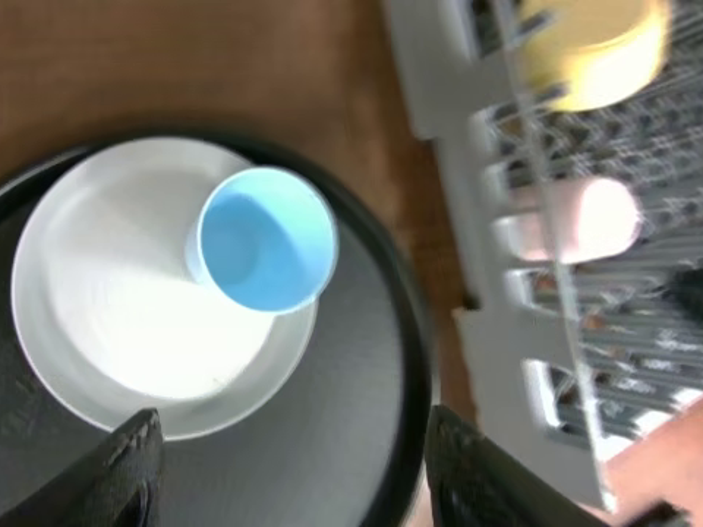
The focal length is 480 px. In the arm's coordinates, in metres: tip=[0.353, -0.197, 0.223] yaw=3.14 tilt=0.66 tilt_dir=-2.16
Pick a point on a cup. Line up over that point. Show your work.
Cup: at (262, 242)
Where the gripper would land: (156, 341)
Error right in the image ≈ 0.066 m
Error up in the image ≈ 0.067 m
Image right, in the arm's axes = (cos(yaw), sin(yaw)) = (cos(3.14), sin(3.14)) = (-1.000, 0.002)
Image up, in the arm's axes = (-sin(yaw), cos(yaw)) = (-0.002, -1.000)
Move = error right × image right + error up × image up = 0.066 × (-1.000, 0.002) + 0.067 × (-0.002, -1.000) = (-0.066, -0.067) m
New position = tip + move = (0.353, -0.197) + (-0.066, -0.067) = (0.287, -0.264) m
Length of the move = √((-0.066)² + (-0.067)²) = 0.094 m
Lined up before the move (within 0.02 m)? 0.094 ≥ 0.02, so no
